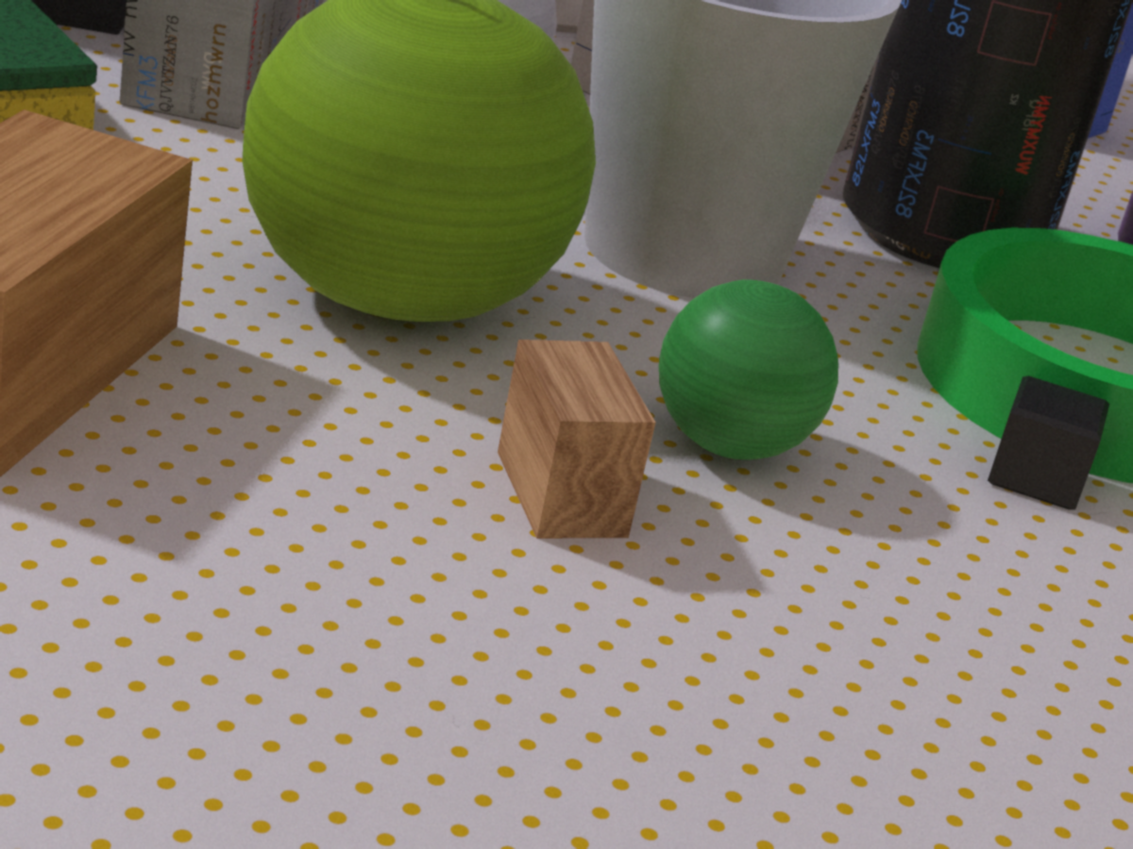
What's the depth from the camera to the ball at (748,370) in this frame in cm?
42.3 centimetres
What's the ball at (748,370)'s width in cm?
3.9 centimetres
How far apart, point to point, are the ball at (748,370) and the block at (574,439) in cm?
4.9 centimetres
